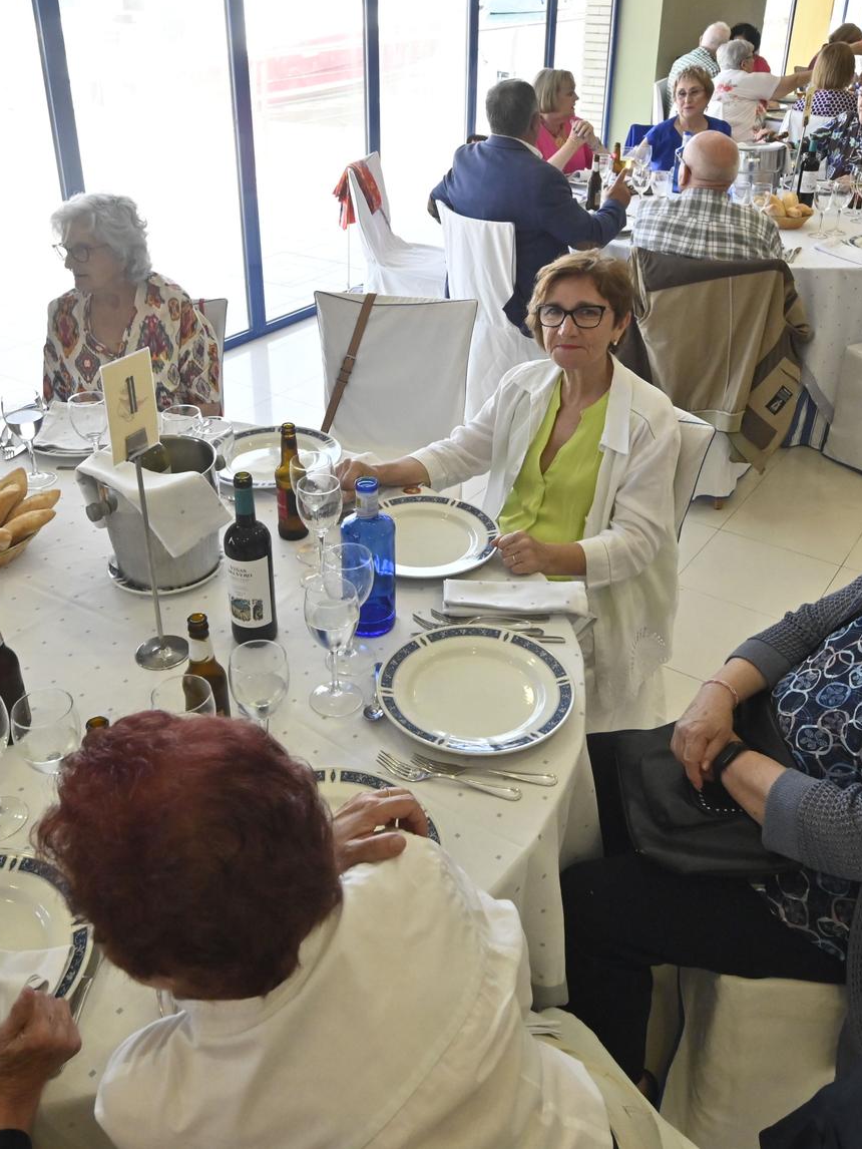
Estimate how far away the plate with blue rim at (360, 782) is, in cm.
138.7
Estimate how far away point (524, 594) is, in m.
1.790
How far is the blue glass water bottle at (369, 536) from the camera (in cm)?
182.2
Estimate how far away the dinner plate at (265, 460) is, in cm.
236.5
